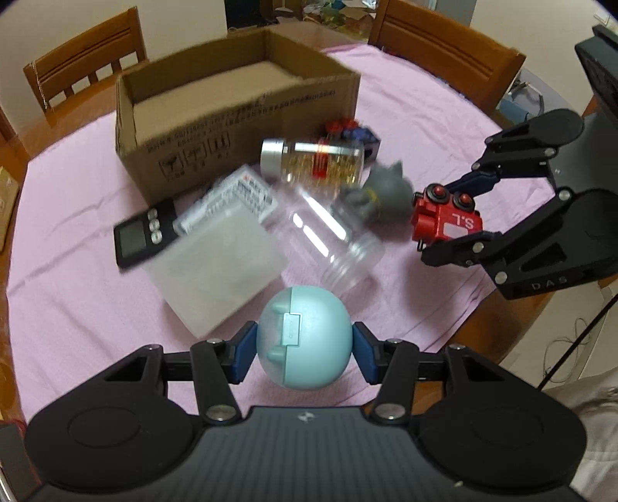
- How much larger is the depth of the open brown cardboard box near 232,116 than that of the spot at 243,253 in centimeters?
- 3.7 cm
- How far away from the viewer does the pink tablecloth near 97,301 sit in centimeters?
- 20.5 cm
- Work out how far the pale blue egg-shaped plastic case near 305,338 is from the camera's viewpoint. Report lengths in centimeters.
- 13.0 cm
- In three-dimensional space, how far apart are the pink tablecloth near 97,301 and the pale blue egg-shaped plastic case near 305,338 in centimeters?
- 20.1 cm
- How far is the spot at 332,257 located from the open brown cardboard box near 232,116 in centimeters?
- 14.9 cm
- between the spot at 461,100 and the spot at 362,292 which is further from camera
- The spot at 461,100
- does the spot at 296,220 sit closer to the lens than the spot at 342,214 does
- No
